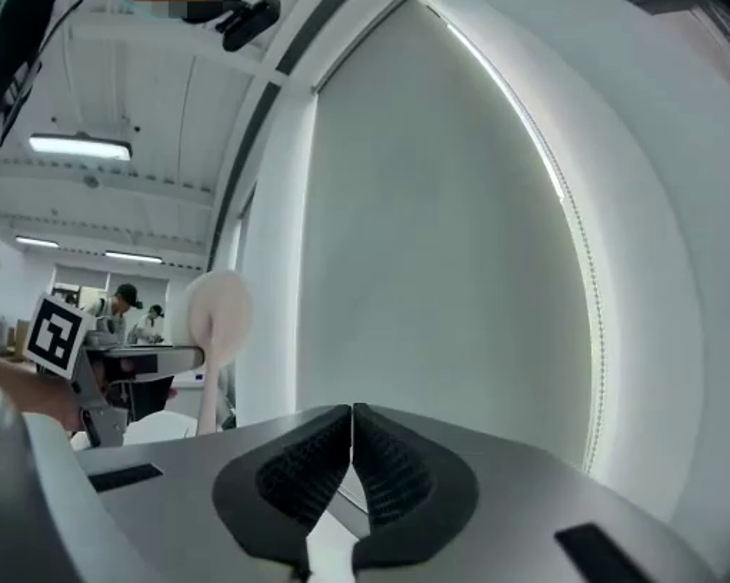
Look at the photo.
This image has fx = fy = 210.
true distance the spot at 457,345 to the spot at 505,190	25.6 centimeters
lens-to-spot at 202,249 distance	354.2 centimeters
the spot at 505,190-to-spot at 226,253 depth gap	206.9 centimeters
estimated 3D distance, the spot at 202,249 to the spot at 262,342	411.8 centimeters
